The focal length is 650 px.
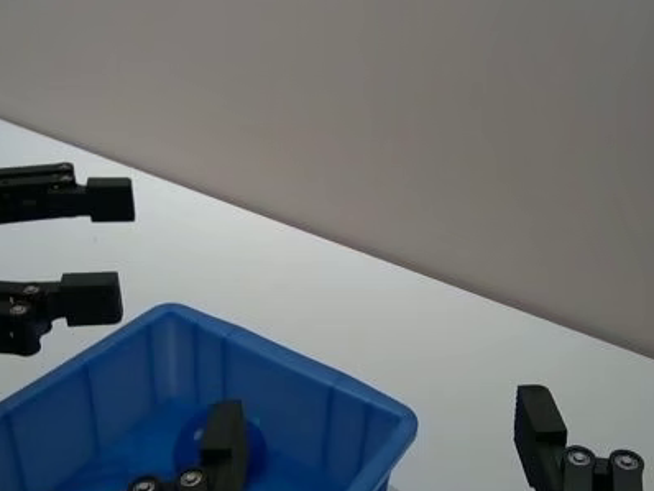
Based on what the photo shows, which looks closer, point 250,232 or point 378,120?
point 378,120

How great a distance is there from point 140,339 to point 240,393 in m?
0.068

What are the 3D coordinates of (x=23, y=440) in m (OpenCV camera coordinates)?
(-0.152, 0.098, 0.331)

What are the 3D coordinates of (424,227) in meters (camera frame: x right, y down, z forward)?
(0.089, -0.016, 0.587)

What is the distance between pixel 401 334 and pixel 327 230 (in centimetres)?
16.9

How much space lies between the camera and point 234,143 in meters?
0.672

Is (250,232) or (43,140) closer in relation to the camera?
(250,232)

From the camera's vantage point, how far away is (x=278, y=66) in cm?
60.7

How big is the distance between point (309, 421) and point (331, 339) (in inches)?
5.34

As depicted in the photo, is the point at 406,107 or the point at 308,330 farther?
the point at 406,107

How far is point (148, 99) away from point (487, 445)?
513mm

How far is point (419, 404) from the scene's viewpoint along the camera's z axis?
0.446m

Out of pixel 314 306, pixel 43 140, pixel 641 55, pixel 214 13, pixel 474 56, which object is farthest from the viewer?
pixel 43 140

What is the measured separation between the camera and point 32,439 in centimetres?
33.5

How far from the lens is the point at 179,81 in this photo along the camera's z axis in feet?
2.229

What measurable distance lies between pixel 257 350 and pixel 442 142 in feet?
0.870

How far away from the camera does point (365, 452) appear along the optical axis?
0.357 metres

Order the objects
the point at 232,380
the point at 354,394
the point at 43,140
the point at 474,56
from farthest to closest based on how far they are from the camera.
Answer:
the point at 43,140
the point at 474,56
the point at 232,380
the point at 354,394

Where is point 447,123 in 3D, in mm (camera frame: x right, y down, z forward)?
(101, -102, 538)

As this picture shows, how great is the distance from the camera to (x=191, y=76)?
0.669 metres

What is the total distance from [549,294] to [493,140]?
0.142 metres

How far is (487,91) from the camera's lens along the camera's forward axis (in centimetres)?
51.0

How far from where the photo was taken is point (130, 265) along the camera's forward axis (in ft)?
1.889
